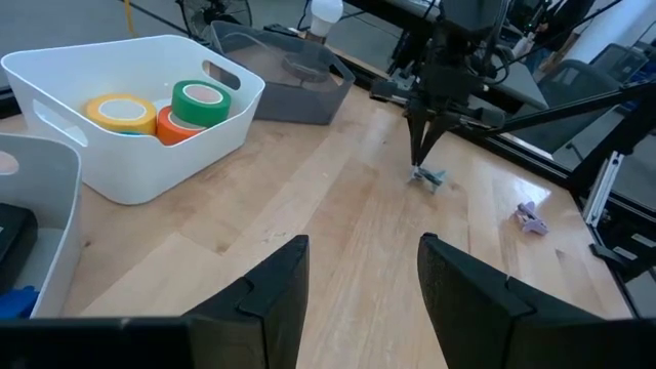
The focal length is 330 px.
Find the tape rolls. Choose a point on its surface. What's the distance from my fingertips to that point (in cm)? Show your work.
Where the fingertips would meet: at (361, 245), depth ≈ 11.0 cm
Tape rolls: at (175, 107), depth ≈ 34.2 cm
Ahead = object depth - fingertip depth = 34.2 - 11.0 = 23.2 cm
Right of the fingertips ≈ -17.1 cm
Down from the fingertips ≈ -10.3 cm
Distance = √(ahead² + right² + down²) = √(23.2² + (-17.1)² + (-10.3)²) = 30.6 cm
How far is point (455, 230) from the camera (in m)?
0.43
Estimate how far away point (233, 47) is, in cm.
56.4
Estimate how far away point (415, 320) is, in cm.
29.9
